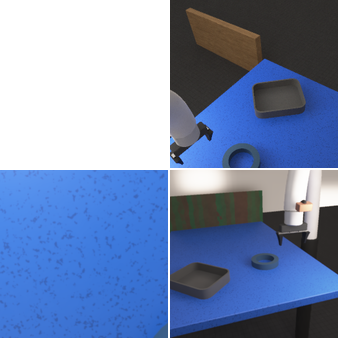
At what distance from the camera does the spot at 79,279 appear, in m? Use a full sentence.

The range from the camera to the spot at 79,279 is 0.246 m.

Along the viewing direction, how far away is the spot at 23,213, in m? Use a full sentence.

The spot at 23,213 has a depth from the camera of 0.240 m.

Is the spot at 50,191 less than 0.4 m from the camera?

yes

